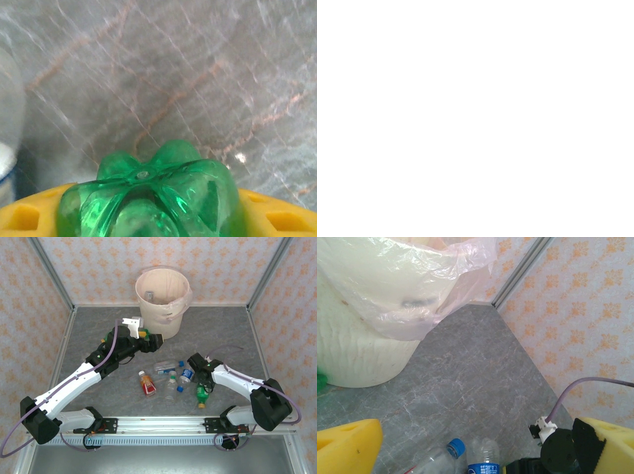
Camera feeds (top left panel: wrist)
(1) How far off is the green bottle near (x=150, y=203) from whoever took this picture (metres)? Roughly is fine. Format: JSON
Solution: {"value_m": 0.06}
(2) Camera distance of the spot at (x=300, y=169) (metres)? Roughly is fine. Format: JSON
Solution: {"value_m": 0.12}
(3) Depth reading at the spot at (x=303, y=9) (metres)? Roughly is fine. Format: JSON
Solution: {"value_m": 0.11}
